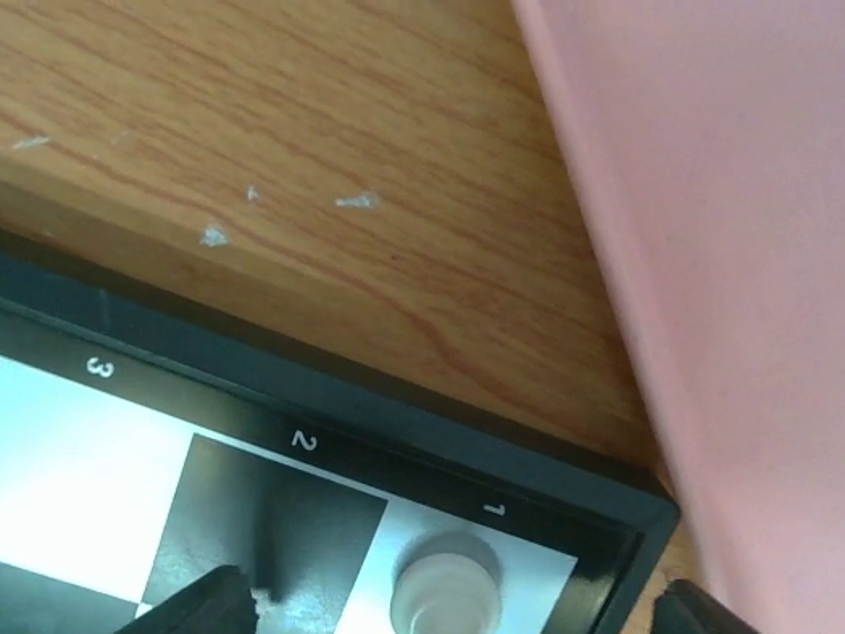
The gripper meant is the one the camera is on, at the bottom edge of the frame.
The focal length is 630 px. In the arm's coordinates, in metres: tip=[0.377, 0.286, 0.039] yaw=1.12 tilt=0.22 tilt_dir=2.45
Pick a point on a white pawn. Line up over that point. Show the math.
White pawn: pixel (445, 605)
Going straight down, the gripper lands at: (459, 610)
Offset right in the image ≈ -0.002 m
Offset up in the image ≈ -0.001 m
Image right, in the arm's axes = (cos(yaw), sin(yaw)) = (cos(1.12), sin(1.12)) = (0.436, 0.900)
Image up, in the arm's axes = (-sin(yaw), cos(yaw)) = (-0.900, 0.436)
Move = offset right * image right + offset up * image up = -0.002 * (0.436, 0.900) + (-0.001) * (-0.900, 0.436) = (0.000, -0.002) m
Target = tip + move = (0.377, 0.286) + (0.000, -0.002) = (0.377, 0.284) m
Distance to move = sqrt(0.000^2 + (-0.002)^2) = 0.002 m
Lined up before moving (within 0.02 m)? 0.002 < 0.02, so yes
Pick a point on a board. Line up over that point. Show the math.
Board: pixel (123, 442)
Going straight down, the gripper lands at: (459, 610)
Offset right in the image ≈ -0.051 m
Offset up in the image ≈ 0.024 m
Image right, in the arm's axes = (cos(yaw), sin(yaw)) = (cos(1.12), sin(1.12)) = (0.436, 0.900)
Image up, in the arm's axes = (-sin(yaw), cos(yaw)) = (-0.900, 0.436)
Move = offset right * image right + offset up * image up = -0.051 * (0.436, 0.900) + 0.024 * (-0.900, 0.436) = (-0.044, -0.035) m
Target = tip + move = (0.377, 0.286) + (-0.044, -0.035) = (0.333, 0.251) m
Distance to move = sqrt((-0.044)^2 + (-0.035)^2) = 0.056 m
Lined up before moving (within 0.02 m)? 0.056 >= 0.02, so no
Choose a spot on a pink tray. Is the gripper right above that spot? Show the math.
Pink tray: pixel (765, 152)
Going straight down, the gripper lands at: (459, 610)
Offset right in the image ≈ 0.050 m
Offset up in the image ≈ 0.069 m
Image right, in the arm's axes = (cos(yaw), sin(yaw)) = (cos(1.12), sin(1.12)) = (0.436, 0.900)
Image up, in the arm's axes = (-sin(yaw), cos(yaw)) = (-0.900, 0.436)
Move = offset right * image right + offset up * image up = 0.050 * (0.436, 0.900) + 0.069 * (-0.900, 0.436) = (-0.040, 0.075) m
Target = tip + move = (0.377, 0.286) + (-0.040, 0.075) = (0.337, 0.361) m
Distance to move = sqrt((-0.040)^2 + 0.075^2) = 0.085 m
Lined up (within 0.02 m)? 0.085 >= 0.02, so no
